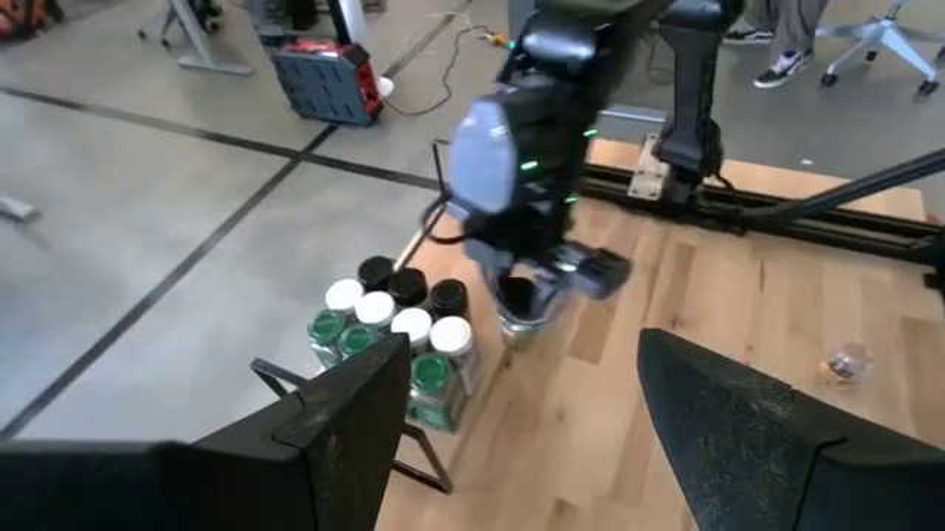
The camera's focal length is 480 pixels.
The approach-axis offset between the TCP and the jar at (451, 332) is 37 centimetres.
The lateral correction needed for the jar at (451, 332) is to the left.
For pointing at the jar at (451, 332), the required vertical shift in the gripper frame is down.
